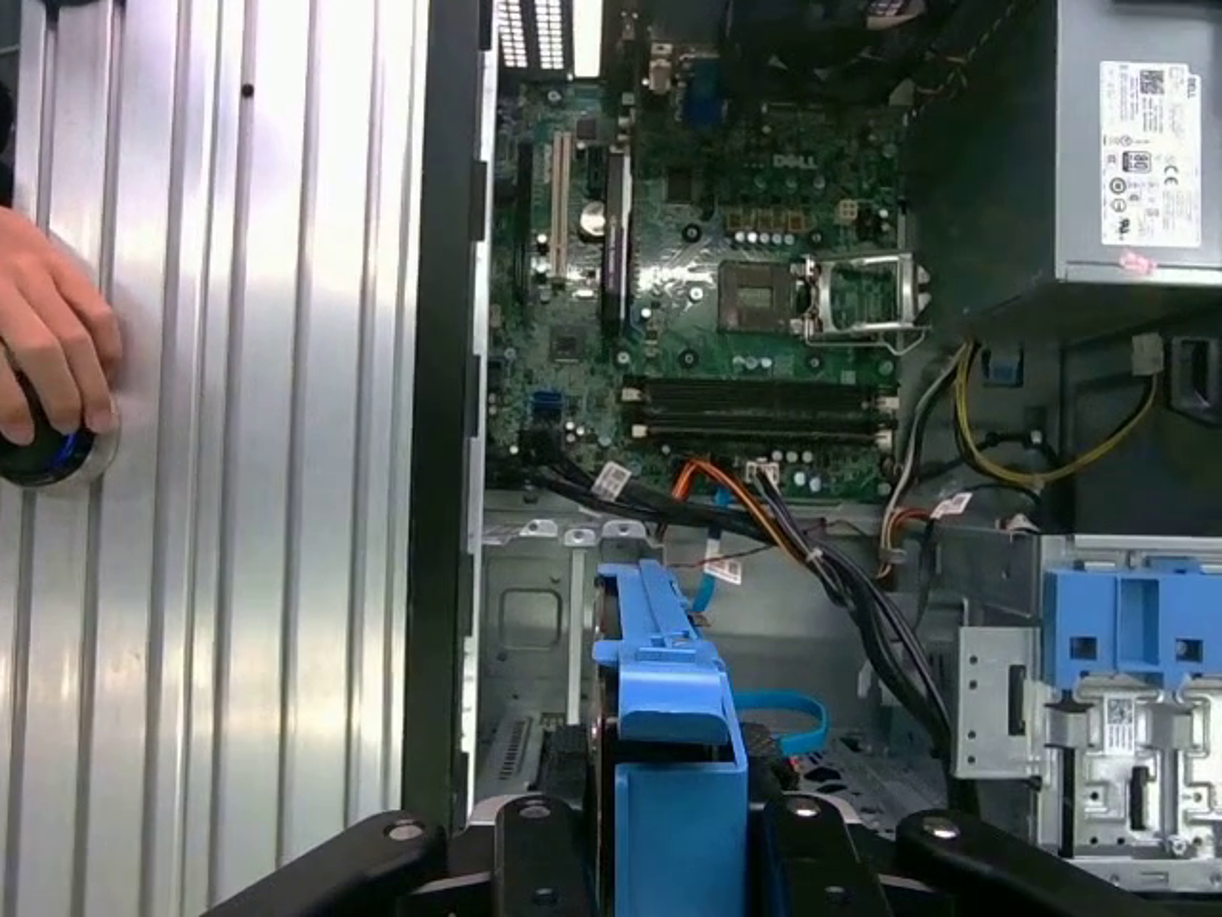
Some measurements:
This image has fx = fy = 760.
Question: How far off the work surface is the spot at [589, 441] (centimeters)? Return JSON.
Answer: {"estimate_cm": 1.9}

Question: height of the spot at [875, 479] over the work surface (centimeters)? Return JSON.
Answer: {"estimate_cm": 1.6}

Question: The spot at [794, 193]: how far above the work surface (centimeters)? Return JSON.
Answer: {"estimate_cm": 1.9}

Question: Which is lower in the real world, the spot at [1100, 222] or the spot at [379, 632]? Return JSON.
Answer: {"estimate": "spot at [379, 632]"}

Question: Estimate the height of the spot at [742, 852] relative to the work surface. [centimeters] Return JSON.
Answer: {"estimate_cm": 34.6}

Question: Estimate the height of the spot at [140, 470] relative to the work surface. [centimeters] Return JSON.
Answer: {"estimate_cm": 0.0}

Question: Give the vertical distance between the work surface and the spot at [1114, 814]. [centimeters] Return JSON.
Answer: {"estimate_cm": 15.9}

